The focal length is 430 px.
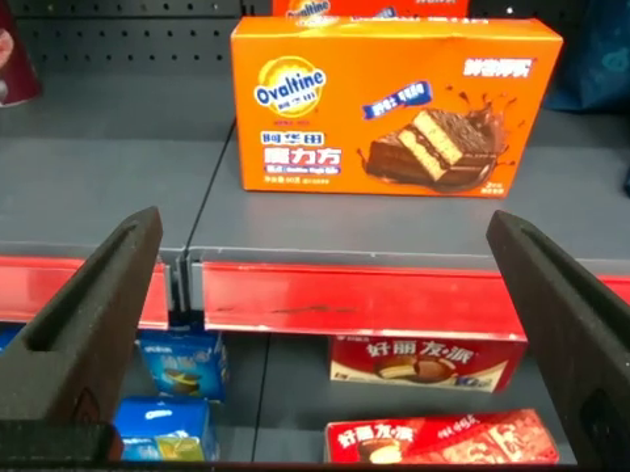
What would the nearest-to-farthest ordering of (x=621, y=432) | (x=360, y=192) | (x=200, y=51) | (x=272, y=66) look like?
(x=621, y=432), (x=272, y=66), (x=360, y=192), (x=200, y=51)

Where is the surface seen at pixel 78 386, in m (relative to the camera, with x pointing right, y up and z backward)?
(-0.040, -0.026, -0.071)

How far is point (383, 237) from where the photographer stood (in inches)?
10.06

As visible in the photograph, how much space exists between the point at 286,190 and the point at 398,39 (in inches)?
4.56

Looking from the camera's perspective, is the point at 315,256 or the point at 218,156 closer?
the point at 315,256

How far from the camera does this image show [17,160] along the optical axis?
32.6cm

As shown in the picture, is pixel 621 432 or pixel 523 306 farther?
pixel 523 306

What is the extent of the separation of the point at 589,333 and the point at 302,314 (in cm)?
18.8

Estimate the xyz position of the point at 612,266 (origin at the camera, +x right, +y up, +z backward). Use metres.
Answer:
(0.165, -0.017, -0.243)

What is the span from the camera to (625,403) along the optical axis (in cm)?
7.1

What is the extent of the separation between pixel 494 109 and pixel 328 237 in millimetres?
122

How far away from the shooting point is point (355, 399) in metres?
0.621

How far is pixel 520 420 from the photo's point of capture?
19.40 inches

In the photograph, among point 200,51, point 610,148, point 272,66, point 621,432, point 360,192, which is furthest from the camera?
point 200,51

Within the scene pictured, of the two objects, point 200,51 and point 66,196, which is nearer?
point 66,196

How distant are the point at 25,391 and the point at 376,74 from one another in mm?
225

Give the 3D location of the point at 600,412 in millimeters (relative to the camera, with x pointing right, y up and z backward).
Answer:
(50, -31, -77)

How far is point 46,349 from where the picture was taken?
0.074 metres

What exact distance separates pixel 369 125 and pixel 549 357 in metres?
0.191

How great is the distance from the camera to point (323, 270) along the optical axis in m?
0.247

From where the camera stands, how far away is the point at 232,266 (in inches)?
9.76

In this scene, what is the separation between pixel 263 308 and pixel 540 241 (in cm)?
17.8

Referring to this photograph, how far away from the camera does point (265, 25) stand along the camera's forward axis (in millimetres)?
243
